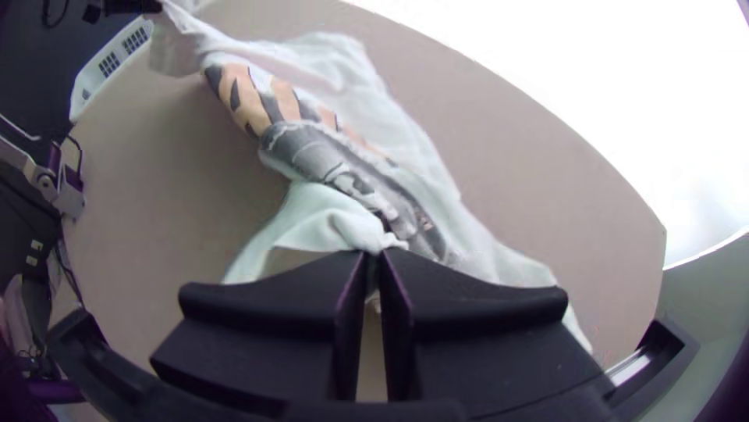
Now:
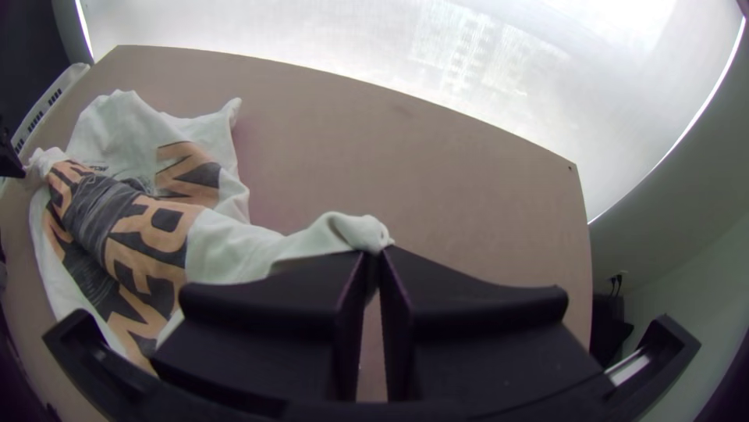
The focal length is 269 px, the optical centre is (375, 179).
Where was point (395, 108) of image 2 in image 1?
[576, 147]
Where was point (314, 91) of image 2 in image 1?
[520, 109]
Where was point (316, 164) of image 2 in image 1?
[529, 186]
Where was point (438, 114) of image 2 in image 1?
[599, 162]
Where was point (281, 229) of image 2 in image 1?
[505, 238]
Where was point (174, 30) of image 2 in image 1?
out of view
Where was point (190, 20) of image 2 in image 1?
out of view
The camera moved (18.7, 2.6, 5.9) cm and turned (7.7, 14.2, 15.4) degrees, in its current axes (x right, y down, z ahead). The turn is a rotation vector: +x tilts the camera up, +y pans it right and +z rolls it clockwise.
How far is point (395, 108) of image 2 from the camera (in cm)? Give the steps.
Same point in image 1: (576, 147)
Lens distortion: too large to triangulate
Depth ≈ 36.7 cm
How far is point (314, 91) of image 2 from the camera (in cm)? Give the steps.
Same point in image 1: (520, 109)
Lens distortion: too large to triangulate
Depth ≈ 36.4 cm
